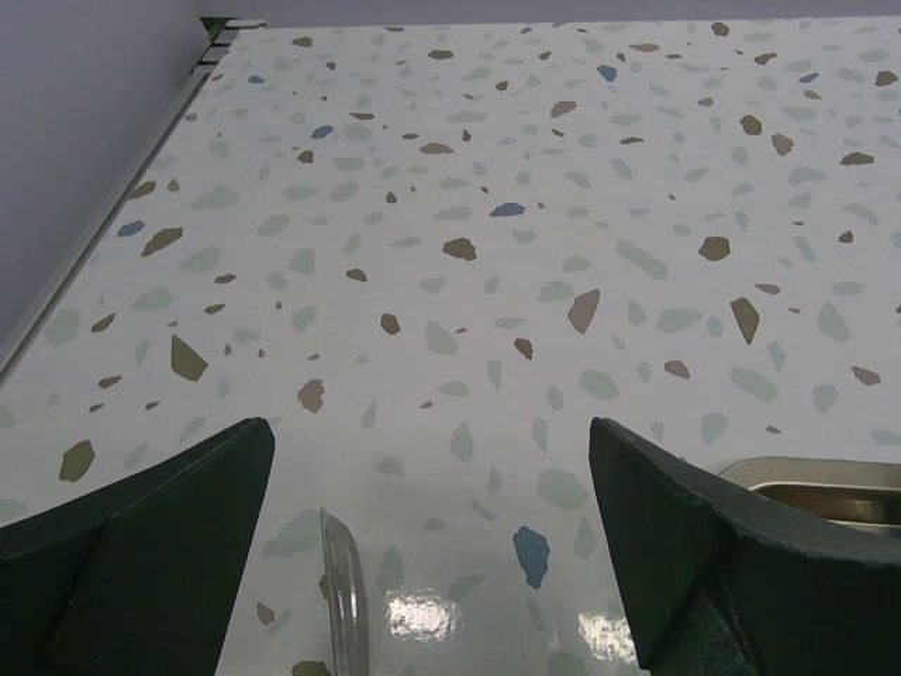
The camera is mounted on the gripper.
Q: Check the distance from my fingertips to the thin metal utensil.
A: Distance is 0.090 m.
